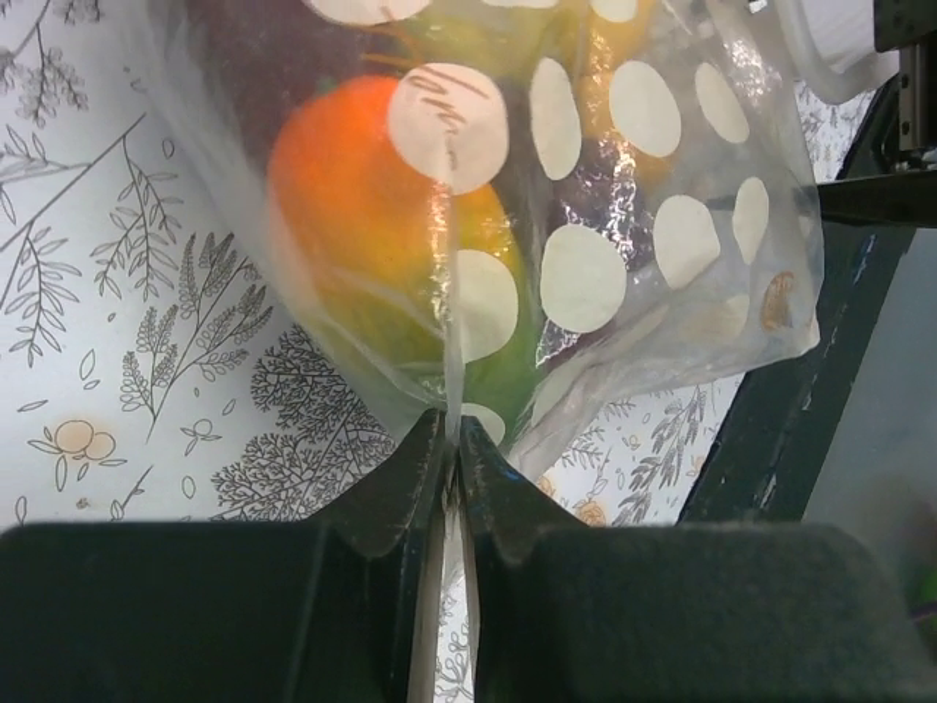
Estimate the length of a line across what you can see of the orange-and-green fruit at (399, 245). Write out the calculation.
Physical size ≈ 7.1 cm
Opposite edges: (362, 76), (433, 393)
Size in the image = sqrt((433 - 362)^2 + (393 - 76)^2) = 325 px
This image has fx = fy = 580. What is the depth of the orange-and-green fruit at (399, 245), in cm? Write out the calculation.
Distance from the camera = focal length * physical size / size in the image = 580 * 7.1 / 325 = 12.7 cm
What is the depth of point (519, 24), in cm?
13.9
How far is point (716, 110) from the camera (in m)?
0.19
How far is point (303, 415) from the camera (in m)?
0.21
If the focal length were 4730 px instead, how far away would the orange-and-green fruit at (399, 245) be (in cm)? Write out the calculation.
Distance from the camera = focal length * physical size / size in the image = 4730 * 7.1 / 325 = 103.3 cm
